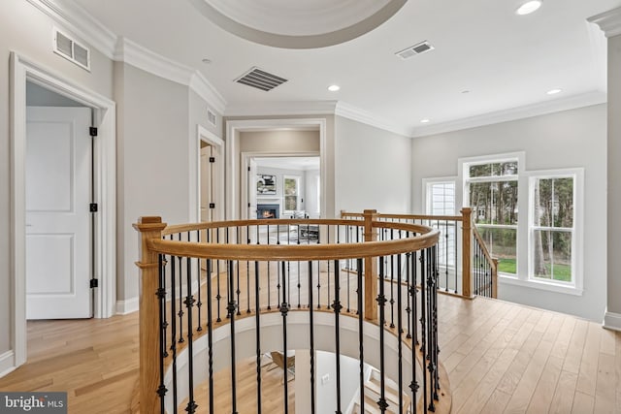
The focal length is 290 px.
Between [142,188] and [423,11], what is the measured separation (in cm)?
308

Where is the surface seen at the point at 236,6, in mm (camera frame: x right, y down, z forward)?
(-654, -1770, 2535)

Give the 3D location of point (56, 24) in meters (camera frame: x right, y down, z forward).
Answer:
(-1.98, -1.42, 2.24)

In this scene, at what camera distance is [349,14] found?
105 inches

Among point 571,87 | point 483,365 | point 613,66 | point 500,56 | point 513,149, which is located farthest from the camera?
point 513,149

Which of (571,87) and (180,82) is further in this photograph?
(571,87)

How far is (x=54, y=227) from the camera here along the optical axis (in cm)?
268

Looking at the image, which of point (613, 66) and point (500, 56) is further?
point (500, 56)

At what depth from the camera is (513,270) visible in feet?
16.7

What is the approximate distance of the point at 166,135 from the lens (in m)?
3.18

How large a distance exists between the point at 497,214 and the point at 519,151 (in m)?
1.17

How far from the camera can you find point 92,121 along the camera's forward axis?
2730mm

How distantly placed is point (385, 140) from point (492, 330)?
3957 mm

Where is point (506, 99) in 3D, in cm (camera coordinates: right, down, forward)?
(301, -166, 443)

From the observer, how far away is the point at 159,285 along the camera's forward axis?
1402 mm

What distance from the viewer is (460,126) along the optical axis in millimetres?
5594

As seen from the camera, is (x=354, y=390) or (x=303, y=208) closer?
(x=354, y=390)

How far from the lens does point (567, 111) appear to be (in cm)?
443

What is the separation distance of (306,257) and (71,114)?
2.89 meters

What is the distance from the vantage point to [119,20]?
2486mm

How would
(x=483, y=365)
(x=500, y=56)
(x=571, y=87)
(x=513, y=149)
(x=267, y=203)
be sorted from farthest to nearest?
(x=267, y=203)
(x=513, y=149)
(x=571, y=87)
(x=500, y=56)
(x=483, y=365)

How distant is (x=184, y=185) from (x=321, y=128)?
2.27 meters

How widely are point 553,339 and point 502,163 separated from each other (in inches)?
150
